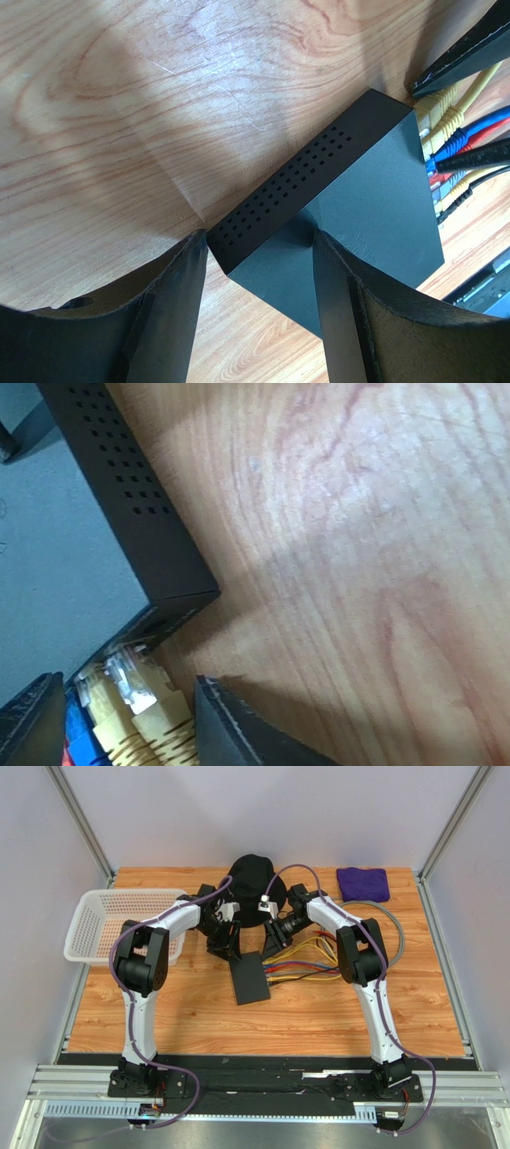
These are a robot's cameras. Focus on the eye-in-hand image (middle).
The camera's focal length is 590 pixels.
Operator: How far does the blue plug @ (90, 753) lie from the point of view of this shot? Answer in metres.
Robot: Close to 0.151 metres.
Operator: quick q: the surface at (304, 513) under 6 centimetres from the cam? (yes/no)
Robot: no
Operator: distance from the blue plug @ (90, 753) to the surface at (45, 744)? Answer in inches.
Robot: approx 1.9 inches
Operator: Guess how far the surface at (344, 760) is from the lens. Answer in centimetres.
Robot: Depth: 13.0 centimetres.
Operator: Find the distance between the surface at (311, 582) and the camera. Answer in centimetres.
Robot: 13.2 centimetres or so.
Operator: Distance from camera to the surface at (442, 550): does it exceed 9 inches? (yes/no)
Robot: no
